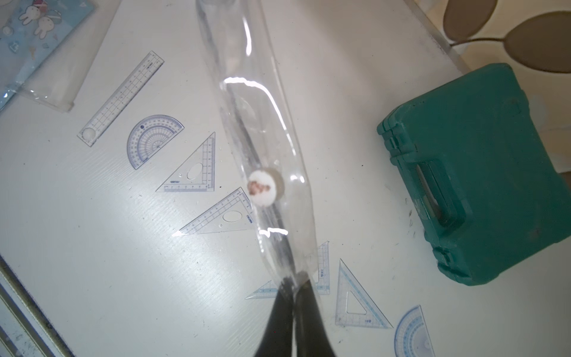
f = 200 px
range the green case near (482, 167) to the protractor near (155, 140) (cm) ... 46.2
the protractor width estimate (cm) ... 5.0
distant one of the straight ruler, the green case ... straight ruler
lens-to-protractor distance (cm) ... 30.2
